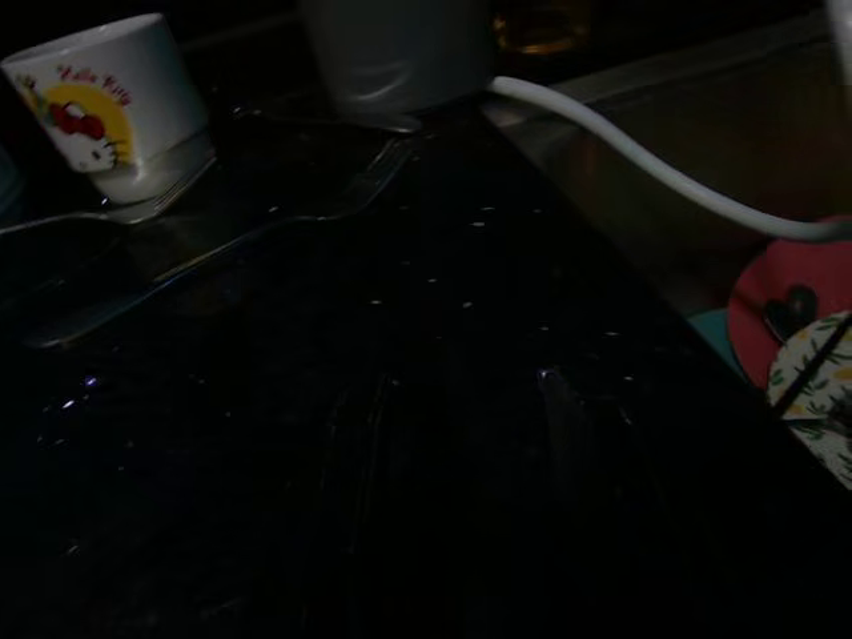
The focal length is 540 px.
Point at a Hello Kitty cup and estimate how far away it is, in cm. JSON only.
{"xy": [108, 89], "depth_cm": 26.9}
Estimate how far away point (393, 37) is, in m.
0.295
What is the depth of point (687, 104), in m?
0.360
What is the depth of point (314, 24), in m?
0.308
